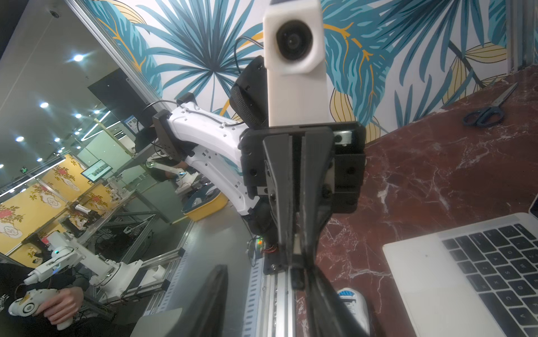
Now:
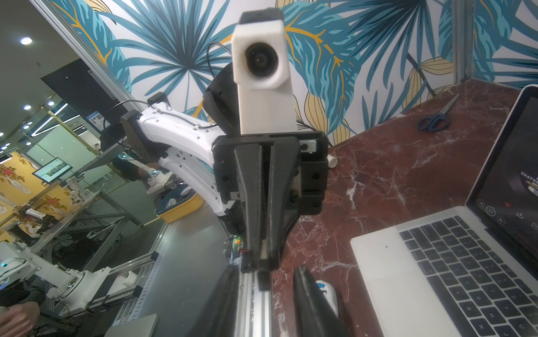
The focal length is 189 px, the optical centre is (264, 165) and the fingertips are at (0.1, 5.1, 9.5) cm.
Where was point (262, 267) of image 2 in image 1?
[296, 263]
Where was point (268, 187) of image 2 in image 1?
[300, 179]
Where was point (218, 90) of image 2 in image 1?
[246, 85]
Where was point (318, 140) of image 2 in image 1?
[354, 131]
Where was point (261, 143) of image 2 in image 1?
[291, 134]
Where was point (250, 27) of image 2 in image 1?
[283, 6]
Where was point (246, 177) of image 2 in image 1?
[276, 168]
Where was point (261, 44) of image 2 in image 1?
[295, 22]
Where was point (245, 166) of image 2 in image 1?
[274, 157]
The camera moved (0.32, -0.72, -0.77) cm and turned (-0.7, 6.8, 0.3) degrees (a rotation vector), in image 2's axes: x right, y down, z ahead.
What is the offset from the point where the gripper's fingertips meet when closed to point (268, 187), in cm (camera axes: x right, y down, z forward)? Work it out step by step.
In image 1: (300, 179)
Lens distortion: small, but non-square pixels can throw off triangulation
Estimated depth ≈ 11.7 cm
Right of the camera = (x - centre x) · depth / focal length = (268 - 264) · 11.7 / 189 = 0.2 cm
Down from the camera = (y - centre y) · depth / focal length = (187 - 165) · 11.7 / 189 = 1.4 cm
Offset = (right, down, depth) - fingertips = (0.2, 1.4, 11.7) - (0.1, 5.1, 9.5) = (0.1, -3.7, 2.2) cm
Would closing now pinch that exact spot? no
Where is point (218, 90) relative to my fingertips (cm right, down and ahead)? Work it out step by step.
In image 1: (246, 85)
Lens distortion: small
Without the rotation = (246, 85) rotated by (0.7, -6.8, -0.3) degrees = (222, 81)
Disparity in y = 81 - 90 = -9 px, too small to triangulate
Estimated depth ≈ 20.9 cm
Right of the camera ≈ -5.0 cm
Down from the camera ≈ -7.7 cm
Offset = (right, down, depth) - fingertips = (-5.0, -7.7, 20.9) - (0.1, 5.1, 9.5) = (-5.1, -12.8, 11.4) cm
Would closing now pinch that exact spot? no
